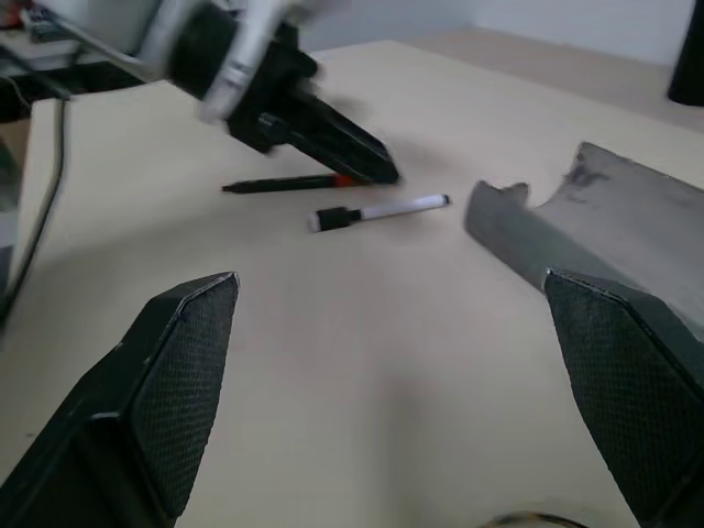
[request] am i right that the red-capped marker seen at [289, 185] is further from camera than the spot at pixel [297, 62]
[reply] yep
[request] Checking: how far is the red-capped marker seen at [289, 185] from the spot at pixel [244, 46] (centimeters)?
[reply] 14.1 centimeters
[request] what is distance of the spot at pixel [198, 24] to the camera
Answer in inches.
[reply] 8.8 inches
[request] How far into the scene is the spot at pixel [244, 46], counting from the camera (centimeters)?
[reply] 21.8 centimeters
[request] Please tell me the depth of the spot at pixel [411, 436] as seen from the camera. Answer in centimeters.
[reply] 17.9 centimeters
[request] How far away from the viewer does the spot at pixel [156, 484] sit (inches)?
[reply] 2.4 inches
